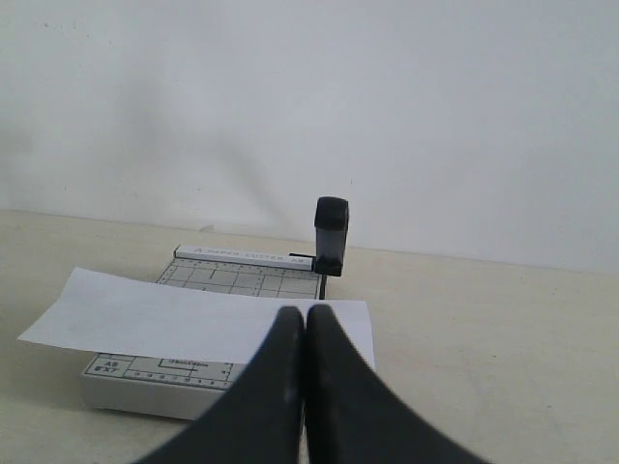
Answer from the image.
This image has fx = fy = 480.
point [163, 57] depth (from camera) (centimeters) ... 62.2
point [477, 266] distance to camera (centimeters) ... 66.8
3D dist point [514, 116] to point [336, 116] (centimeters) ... 22.2
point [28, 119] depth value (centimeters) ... 68.2
